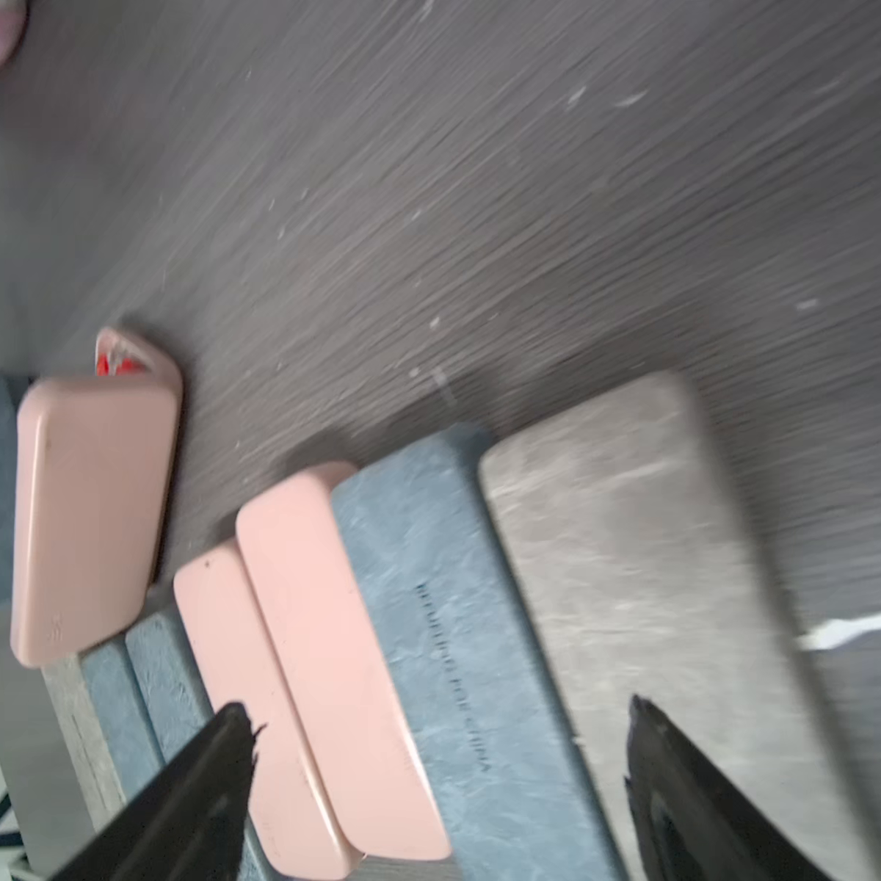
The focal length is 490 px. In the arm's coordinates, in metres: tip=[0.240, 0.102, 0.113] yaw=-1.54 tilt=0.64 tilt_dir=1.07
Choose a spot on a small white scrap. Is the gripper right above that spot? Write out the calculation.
Small white scrap: pixel (834, 631)
Where the gripper would land: (577, 590)
Error right in the picture ≈ 0.067 m
Error up in the picture ≈ -0.009 m
Picture right, in the arm's axes = (cos(yaw), sin(yaw)) = (cos(-1.54), sin(-1.54)) = (0.031, -1.000)
Picture up, in the arm's axes = (-sin(yaw), cos(yaw)) = (1.000, 0.031)
Move = error right × picture right + error up × picture up = 0.067 × (0.031, -1.000) + (-0.009) × (1.000, 0.031) = (-0.007, -0.067) m
Goal = tip + move = (0.240, 0.102) + (-0.007, -0.067) = (0.233, 0.035) m
Length of the move = √((-0.007)² + (-0.067)²) = 0.067 m
Lined up (within 0.02 m)? 0.067 ≥ 0.02, so no
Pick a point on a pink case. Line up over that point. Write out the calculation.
Pink case: pixel (285, 524)
Where the gripper would land: (577, 590)
Error right in the picture ≈ -0.135 m
Error up in the picture ≈ -0.004 m
Picture right, in the arm's axes = (cos(yaw), sin(yaw)) = (cos(-1.54), sin(-1.54)) = (0.031, -1.000)
Picture up, in the arm's axes = (-sin(yaw), cos(yaw)) = (1.000, 0.031)
Move = error right × picture right + error up × picture up = -0.135 × (0.031, -1.000) + (-0.004) × (1.000, 0.031) = (-0.008, 0.135) m
Goal = tip + move = (0.240, 0.102) + (-0.008, 0.135) = (0.232, 0.237) m
Length of the move = √((-0.008)² + 0.135²) = 0.135 m
Lined up before moving (within 0.02 m)? 0.135 ≥ 0.02, so no
